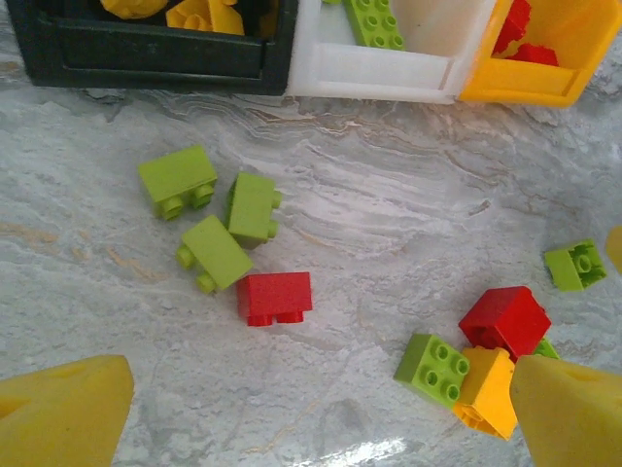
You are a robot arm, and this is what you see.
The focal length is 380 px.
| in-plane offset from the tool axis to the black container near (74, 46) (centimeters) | left 10.8; up 7.5 |
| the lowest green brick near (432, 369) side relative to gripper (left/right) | right |
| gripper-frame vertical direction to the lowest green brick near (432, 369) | down |
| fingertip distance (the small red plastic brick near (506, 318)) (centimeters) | 17.9 |
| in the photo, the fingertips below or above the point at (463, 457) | above |
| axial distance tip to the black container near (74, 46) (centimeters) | 11.4 |
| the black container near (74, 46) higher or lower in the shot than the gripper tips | higher |
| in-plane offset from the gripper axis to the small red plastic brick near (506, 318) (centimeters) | right 11.3; down 7.4 |
